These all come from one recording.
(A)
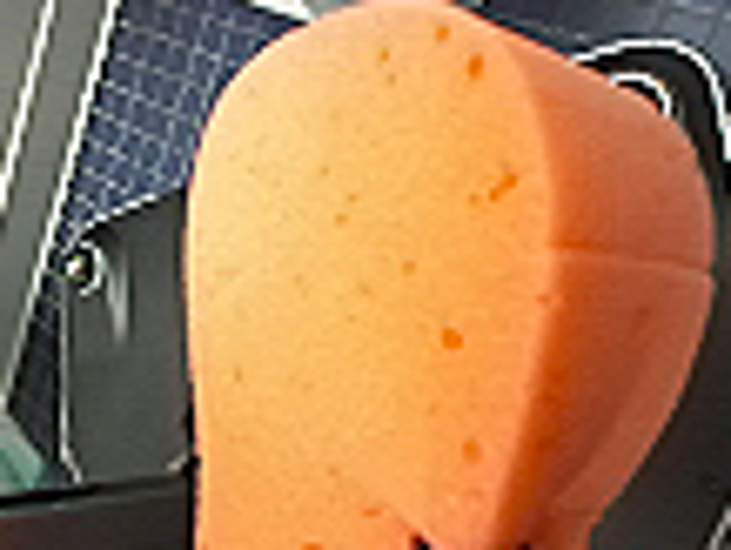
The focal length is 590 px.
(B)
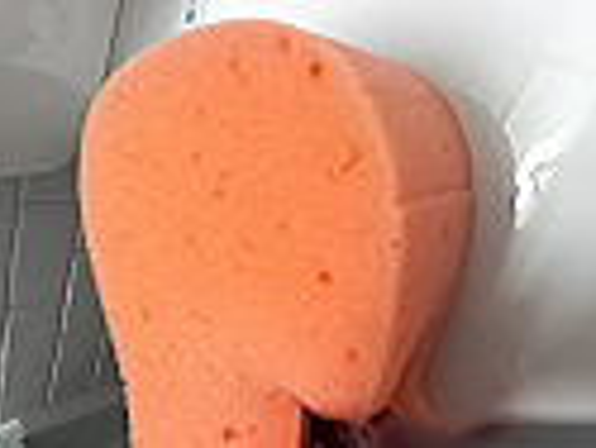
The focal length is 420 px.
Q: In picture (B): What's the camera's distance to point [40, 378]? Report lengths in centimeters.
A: 64.1 cm or so.
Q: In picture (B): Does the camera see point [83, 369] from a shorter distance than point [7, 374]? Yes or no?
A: No.
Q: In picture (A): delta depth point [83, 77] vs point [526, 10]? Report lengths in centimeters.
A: I'd say 33.6 cm.
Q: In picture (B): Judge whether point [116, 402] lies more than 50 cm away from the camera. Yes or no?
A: Yes.
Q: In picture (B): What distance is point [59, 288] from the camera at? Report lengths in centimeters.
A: Estimated at 58.5 cm.
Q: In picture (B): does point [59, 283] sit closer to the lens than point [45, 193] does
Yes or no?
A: No.
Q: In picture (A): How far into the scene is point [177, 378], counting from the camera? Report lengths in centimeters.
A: I'd say 56.1 cm.
